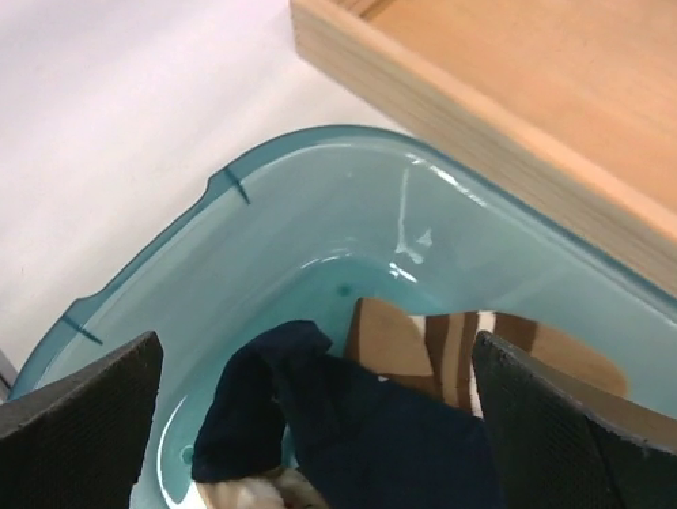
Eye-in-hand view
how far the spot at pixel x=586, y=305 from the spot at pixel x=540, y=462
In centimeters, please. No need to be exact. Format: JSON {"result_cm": 16}
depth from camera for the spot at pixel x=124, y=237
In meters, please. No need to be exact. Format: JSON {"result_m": 0.35}
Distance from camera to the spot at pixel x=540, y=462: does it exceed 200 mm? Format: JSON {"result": false}
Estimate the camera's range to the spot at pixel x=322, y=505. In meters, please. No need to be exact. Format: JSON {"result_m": 0.23}
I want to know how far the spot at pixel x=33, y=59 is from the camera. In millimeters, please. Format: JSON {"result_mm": 419}
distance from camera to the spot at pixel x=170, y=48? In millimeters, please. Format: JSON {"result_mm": 416}
